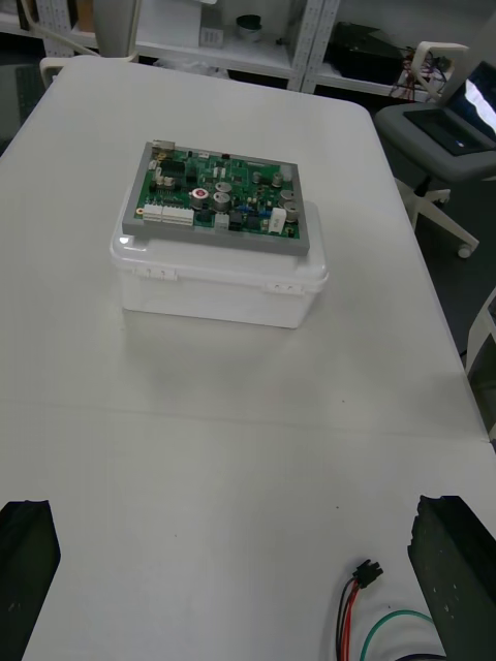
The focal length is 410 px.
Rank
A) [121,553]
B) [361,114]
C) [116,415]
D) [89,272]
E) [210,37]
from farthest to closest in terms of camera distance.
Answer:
[210,37] → [361,114] → [89,272] → [116,415] → [121,553]

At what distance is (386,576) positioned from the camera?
0.379m

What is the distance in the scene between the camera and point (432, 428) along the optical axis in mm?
486

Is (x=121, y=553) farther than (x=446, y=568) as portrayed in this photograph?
Yes

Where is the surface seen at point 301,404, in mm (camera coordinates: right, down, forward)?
(66, 89, 476)

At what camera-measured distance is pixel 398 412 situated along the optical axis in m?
0.492

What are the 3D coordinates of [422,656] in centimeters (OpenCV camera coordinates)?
(15.2, 28.1, 34.3)

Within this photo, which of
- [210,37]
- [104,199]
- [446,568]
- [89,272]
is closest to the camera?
[446,568]

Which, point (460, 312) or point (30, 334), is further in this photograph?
point (460, 312)

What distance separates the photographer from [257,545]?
37.7 cm

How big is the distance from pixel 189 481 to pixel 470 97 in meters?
1.861

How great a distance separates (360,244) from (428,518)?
634mm

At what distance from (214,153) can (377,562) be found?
0.482 metres

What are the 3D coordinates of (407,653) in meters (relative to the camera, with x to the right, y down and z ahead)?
(0.140, 0.279, 0.344)

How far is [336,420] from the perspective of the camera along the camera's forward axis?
472 millimetres

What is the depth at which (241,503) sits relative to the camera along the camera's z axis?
1.307ft

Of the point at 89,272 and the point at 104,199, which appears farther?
the point at 104,199

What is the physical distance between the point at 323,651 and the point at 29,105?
5.011 ft

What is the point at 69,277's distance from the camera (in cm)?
54.0

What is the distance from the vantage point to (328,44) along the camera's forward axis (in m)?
2.420

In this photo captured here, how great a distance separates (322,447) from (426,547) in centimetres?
36.3

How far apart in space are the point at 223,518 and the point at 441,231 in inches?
74.65

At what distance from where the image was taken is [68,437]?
0.411m
